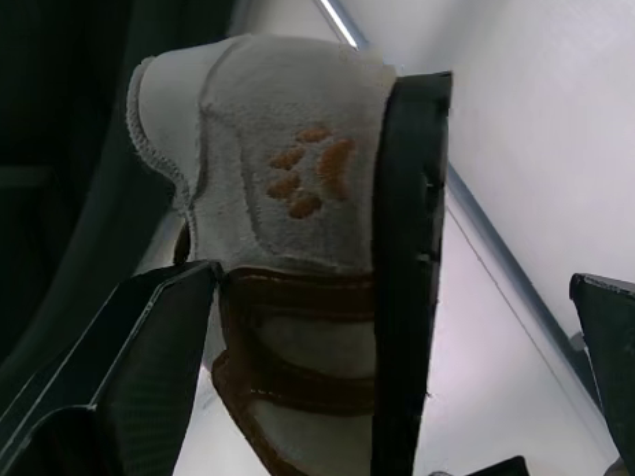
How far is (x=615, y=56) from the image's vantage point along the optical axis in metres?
0.75

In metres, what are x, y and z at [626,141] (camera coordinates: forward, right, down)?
(0.769, 0.462, -0.145)

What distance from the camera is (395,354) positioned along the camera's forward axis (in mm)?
85

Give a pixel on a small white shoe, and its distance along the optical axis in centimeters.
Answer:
[270, 194], 9.8 centimeters

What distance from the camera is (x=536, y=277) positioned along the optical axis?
35.64 inches

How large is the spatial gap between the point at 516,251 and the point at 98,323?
3.063 ft

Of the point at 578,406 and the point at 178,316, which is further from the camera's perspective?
the point at 578,406

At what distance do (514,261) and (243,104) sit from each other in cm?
91.2

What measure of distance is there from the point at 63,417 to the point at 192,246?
0.172 ft

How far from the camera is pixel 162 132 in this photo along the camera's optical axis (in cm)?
11.3

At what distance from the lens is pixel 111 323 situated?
0.08 metres

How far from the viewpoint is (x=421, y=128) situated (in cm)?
8.1

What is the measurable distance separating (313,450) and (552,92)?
858 millimetres

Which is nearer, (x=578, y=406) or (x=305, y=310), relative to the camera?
(x=305, y=310)

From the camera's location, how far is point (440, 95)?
8.4 centimetres

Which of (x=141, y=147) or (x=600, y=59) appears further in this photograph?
(x=600, y=59)

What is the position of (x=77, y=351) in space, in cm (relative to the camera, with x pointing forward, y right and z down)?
(7.1, -3.1, 1.5)

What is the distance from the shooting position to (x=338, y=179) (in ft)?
0.30
